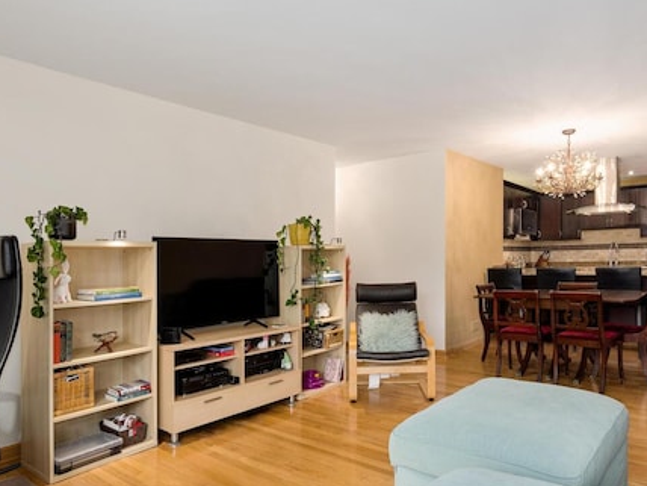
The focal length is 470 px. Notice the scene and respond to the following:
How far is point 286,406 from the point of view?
3.89 metres

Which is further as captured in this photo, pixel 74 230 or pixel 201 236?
pixel 201 236

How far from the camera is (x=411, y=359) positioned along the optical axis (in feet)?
12.7

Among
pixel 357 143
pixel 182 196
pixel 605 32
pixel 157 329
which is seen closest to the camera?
pixel 605 32

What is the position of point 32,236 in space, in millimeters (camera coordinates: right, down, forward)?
(-1824, -35, 3056)

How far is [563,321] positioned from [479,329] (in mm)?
2313

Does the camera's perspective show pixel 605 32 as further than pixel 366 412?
No

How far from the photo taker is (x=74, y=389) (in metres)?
2.86

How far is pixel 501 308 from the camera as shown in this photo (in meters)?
4.53

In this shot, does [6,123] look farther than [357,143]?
No

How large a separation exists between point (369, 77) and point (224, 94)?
117 cm

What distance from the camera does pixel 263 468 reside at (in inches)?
108

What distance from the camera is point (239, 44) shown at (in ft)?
9.65

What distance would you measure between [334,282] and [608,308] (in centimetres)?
332

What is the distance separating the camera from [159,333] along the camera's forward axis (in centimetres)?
329

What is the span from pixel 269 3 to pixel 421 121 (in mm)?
2480

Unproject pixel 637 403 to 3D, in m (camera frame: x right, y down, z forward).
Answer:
(2.54, 1.30, 3.67)

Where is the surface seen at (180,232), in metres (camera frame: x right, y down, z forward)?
(-1.18, -0.08, 3.99)

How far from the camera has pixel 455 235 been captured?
6.03 m

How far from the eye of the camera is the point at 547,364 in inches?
196

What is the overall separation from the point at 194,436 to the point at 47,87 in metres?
2.58

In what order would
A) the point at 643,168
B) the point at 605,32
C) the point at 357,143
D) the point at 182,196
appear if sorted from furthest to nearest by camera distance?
1. the point at 643,168
2. the point at 357,143
3. the point at 182,196
4. the point at 605,32

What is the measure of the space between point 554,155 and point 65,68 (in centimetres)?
533
